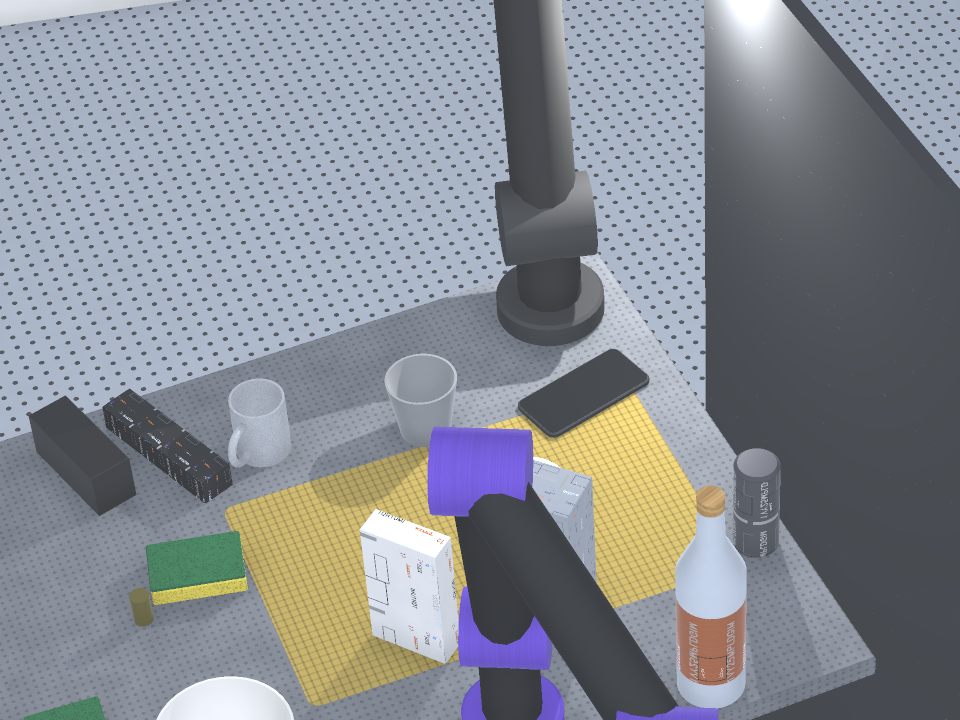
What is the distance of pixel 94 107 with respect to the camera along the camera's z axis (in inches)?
218.79

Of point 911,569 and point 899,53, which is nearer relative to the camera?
point 911,569

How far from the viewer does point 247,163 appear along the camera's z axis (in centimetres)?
541.6

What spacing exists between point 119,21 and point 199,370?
3.292 feet

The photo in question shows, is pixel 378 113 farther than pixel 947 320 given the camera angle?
Yes

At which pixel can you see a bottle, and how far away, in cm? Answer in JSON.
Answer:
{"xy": [710, 610], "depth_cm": 316.4}

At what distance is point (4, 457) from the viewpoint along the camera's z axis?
3.619m

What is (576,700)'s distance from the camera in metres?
3.297

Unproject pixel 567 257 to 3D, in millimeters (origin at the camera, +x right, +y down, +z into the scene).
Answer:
(107, -125, 3644)

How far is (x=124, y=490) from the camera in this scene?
3542mm

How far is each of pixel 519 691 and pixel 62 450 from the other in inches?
27.04

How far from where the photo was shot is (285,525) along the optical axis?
3.512 meters

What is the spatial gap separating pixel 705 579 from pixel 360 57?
2646mm

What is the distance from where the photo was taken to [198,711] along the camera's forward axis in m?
3.278

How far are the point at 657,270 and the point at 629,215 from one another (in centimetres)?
15.3

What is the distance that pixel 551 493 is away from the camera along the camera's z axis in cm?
326.8

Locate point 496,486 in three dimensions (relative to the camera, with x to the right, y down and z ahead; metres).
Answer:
(0.016, 0.120, 2.824)

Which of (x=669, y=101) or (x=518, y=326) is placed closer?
(x=518, y=326)

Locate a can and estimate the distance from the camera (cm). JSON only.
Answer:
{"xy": [756, 502], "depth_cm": 336.4}
